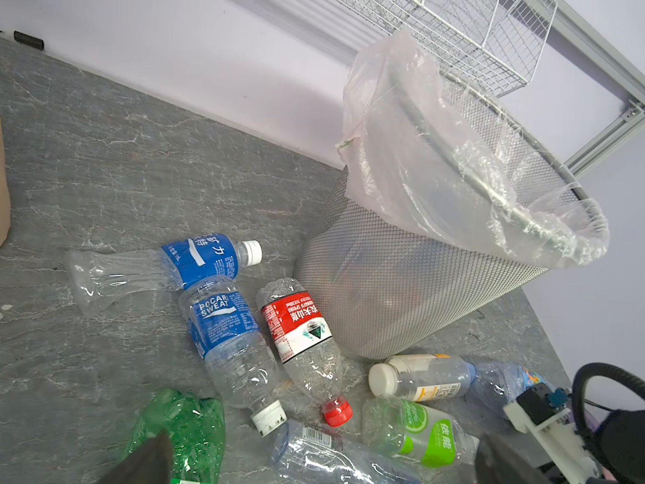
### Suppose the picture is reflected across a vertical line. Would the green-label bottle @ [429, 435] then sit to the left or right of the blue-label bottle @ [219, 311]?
left

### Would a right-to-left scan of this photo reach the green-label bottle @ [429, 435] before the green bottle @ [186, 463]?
yes

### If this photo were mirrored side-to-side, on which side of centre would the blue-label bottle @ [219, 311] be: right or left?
right

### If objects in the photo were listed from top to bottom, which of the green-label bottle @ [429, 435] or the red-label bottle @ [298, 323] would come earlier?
the red-label bottle

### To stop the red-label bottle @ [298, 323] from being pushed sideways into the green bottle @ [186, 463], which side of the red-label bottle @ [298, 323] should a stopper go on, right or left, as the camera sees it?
left

